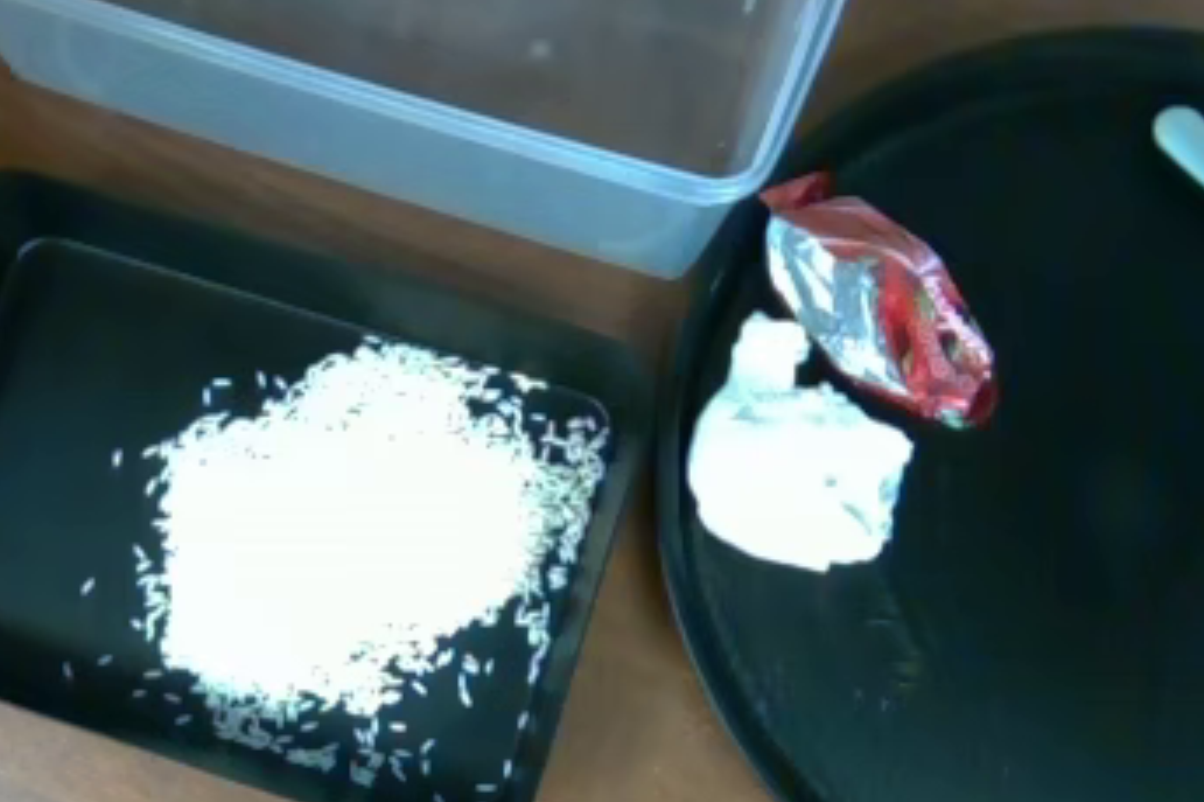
Input: Please tell me how long the red wrapper is. Tell me briefly.
Output: The longest visible dimension of the red wrapper is 0.116 m.
Input: The red wrapper — depth? Tell me briefly.
Output: Seen from the camera, the red wrapper lies at a depth of 0.406 m.
Input: Distance of the shallow black tray at <96, 306> from the lens? Tell me briefly.
Output: The estimated depth of the shallow black tray at <96, 306> from the camera is 0.449 m.
Input: I'm about to grab the red wrapper. How wide is it? Tell me briefly.
Output: The red wrapper is approximately 0.051 m in width.
Input: How wide is the white napkin where the fingers would close on it? Tell me briefly.
Output: The white napkin is approximately 0.075 m in width.
